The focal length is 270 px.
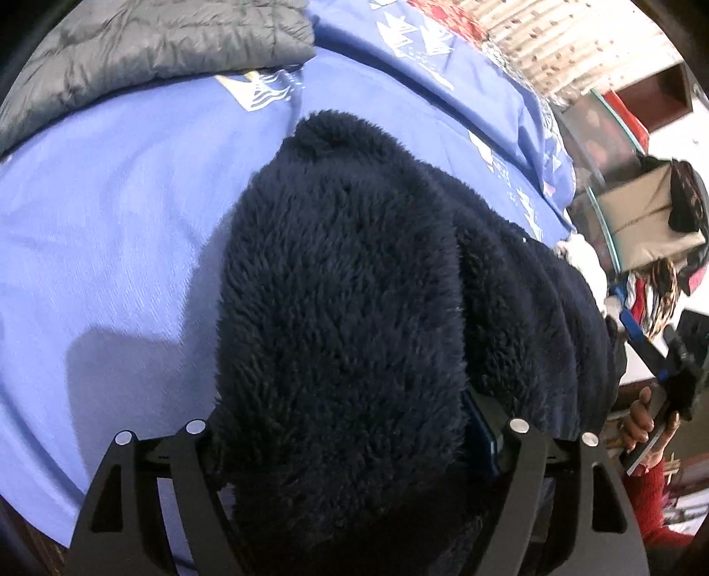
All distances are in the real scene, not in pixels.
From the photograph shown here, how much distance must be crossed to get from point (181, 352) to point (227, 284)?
0.065m

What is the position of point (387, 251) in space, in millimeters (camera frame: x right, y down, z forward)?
(11, -17, 93)

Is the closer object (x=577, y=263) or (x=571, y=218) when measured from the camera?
(x=577, y=263)

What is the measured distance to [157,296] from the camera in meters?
0.120

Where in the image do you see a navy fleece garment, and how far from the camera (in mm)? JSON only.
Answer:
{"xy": [346, 288], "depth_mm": 86}

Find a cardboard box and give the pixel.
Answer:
(643,222)

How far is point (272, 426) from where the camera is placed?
69 millimetres

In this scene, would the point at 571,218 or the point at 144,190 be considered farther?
the point at 571,218

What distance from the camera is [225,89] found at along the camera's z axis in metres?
0.181

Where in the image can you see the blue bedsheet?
[111,222]

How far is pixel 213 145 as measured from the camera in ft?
0.530

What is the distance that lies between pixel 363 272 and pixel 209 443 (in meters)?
0.077

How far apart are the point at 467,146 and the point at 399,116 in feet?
0.609

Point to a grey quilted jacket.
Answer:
(133, 49)

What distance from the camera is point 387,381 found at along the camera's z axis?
0.251 ft

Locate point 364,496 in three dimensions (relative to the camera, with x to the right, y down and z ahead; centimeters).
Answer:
(0.3, 5.6, 6.4)

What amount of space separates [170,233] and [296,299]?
0.364 feet

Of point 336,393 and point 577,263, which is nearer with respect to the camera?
point 336,393

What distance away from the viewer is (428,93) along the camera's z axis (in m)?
0.378

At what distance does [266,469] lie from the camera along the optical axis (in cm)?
6.6

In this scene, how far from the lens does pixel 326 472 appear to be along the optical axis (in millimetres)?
66
